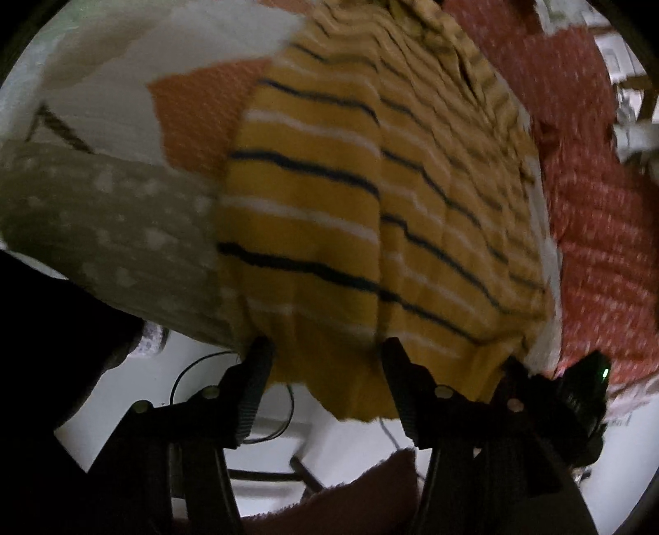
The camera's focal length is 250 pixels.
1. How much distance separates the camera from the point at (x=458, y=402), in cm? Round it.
about 7 centimetres
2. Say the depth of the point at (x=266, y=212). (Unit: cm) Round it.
about 10 centimetres
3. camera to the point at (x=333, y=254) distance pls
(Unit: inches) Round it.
about 4 inches
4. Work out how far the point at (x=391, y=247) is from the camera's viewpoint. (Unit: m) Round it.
about 0.12 metres
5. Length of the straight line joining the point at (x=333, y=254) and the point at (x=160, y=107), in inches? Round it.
about 4 inches
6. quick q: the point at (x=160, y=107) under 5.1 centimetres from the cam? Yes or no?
no
